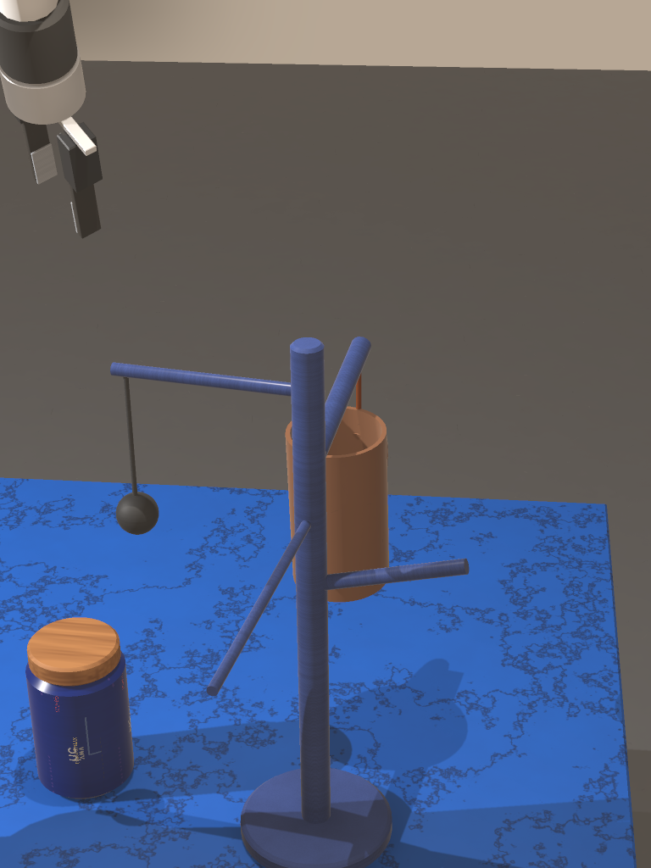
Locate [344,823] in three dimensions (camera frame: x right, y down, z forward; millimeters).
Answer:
(13, 260, 1104)

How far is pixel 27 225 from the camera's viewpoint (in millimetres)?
3930

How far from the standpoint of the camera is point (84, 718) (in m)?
1.110

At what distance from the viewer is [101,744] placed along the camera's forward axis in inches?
44.31

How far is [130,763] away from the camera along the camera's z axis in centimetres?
116.1

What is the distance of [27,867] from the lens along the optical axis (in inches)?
42.96

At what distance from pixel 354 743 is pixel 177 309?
7.775 feet

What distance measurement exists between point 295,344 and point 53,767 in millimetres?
378

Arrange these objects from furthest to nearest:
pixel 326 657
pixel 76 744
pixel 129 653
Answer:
pixel 129 653 → pixel 76 744 → pixel 326 657

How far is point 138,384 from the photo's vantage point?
10.463 ft

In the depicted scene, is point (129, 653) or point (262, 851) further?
point (129, 653)

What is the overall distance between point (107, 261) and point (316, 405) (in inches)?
111.92

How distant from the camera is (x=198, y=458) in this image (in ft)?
9.618

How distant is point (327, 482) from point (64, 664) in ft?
0.713

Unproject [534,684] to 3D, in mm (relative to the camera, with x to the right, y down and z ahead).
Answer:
(159, 190, 1258)

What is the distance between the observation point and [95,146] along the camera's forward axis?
1.164m

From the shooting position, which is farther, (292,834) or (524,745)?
(524,745)
